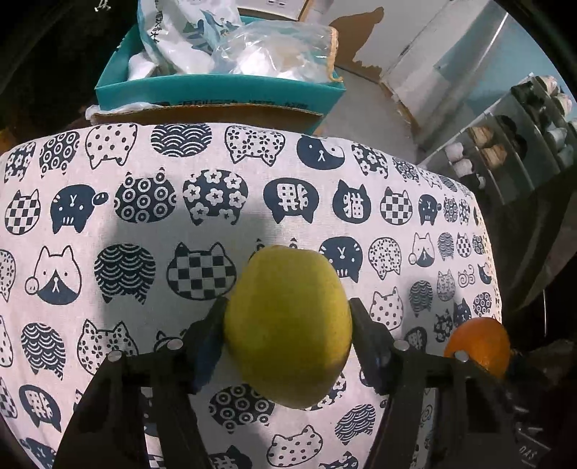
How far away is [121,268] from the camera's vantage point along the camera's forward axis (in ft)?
0.331

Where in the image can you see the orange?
(479, 343)

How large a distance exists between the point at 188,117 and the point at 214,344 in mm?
273

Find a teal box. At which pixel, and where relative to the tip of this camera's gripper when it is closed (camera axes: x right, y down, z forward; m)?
(216,96), offset (-0.087, -0.218, 0.091)

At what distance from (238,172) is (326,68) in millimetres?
239

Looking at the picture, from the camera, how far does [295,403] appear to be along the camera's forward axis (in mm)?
87

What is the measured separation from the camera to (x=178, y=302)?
11.2 centimetres

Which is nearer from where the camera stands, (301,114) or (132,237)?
(132,237)

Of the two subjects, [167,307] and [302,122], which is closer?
[167,307]

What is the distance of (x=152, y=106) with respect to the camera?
7.59 inches

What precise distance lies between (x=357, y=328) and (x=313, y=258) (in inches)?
1.53

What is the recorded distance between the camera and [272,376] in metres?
0.081

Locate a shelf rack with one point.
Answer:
[512, 144]

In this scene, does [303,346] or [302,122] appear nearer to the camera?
[303,346]

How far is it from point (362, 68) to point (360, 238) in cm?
162.2

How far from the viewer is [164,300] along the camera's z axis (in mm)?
109

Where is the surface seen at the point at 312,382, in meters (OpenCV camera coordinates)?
(0.011, 0.059, 0.081)

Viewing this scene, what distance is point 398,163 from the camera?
0.635 feet

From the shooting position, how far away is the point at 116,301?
0.095m

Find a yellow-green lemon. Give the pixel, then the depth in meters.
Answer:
[289, 325], 0.082 meters

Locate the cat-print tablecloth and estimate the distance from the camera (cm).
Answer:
[144, 217], 11.2 cm

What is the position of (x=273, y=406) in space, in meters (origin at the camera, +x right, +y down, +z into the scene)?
(-0.008, 0.104, 0.113)
